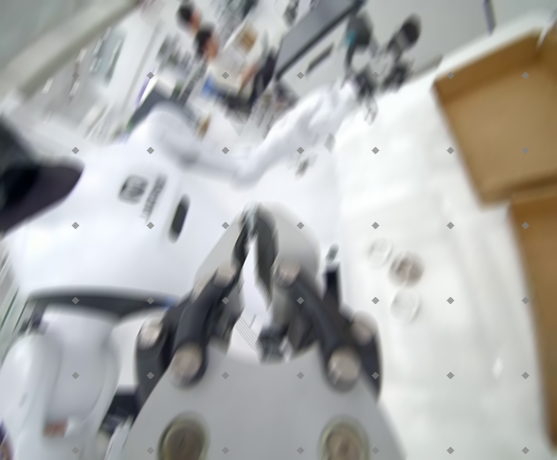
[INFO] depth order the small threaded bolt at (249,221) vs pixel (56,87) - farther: Pixel (56,87)
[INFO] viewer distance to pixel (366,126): 0.64 metres
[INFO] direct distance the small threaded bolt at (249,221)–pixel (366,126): 0.67 metres
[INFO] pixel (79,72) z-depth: 4.17 metres
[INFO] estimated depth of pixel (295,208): 1.83 metres
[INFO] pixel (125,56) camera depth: 4.19 metres
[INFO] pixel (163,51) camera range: 4.30 metres
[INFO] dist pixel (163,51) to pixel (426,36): 5.45 metres
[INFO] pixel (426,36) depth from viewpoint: 0.65 metres
